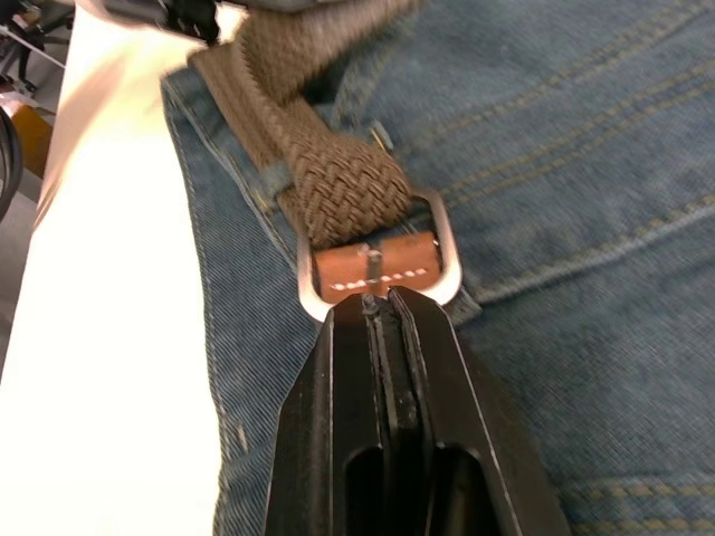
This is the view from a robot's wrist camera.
Query: I want the one farther from the camera, the point at x=705, y=35 or the point at x=493, y=356.
Result: point at x=705, y=35
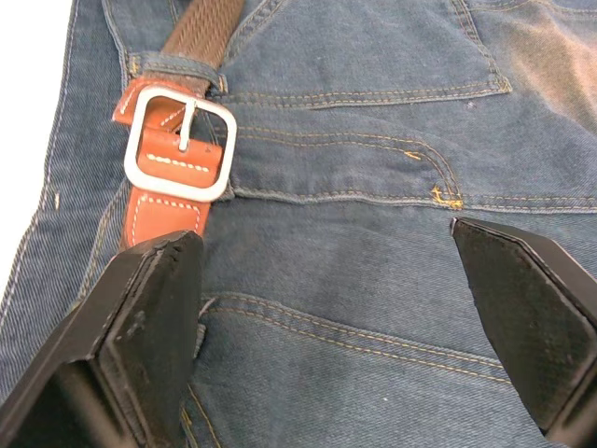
Query: I want the one farther from the camera, the point at x=351, y=72 or the point at x=576, y=426.
Result: point at x=351, y=72
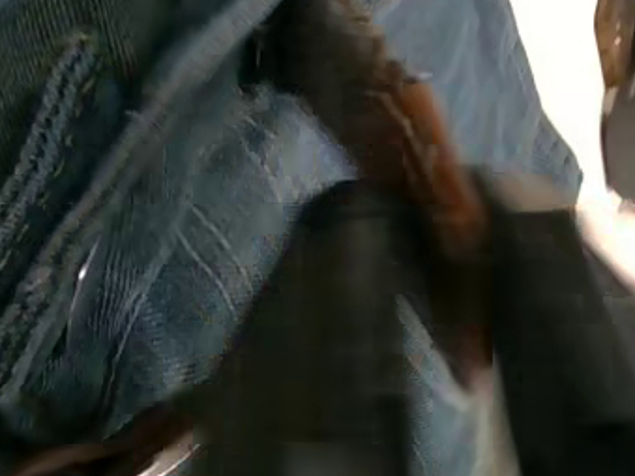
Query: I want the one farther from the camera, the point at x=77, y=17 or the point at x=362, y=193.
Result: point at x=77, y=17
